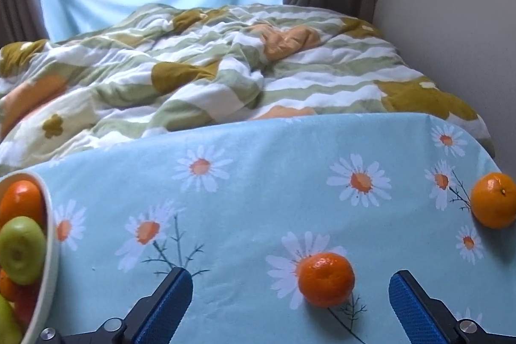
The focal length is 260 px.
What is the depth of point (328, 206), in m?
0.219
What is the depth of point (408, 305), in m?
0.091
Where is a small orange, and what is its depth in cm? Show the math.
Location: (325, 273)
Opposite edges: (299, 286), (354, 272)
Size in the image = √((354 − 299)² + (286 − 272)²) = 57 px
Real size ≈ 3.6 cm
Distance = focal length × real size ÷ size in the image = 260 × 3.6 ÷ 57 = 16.4 cm
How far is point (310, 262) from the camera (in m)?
0.165
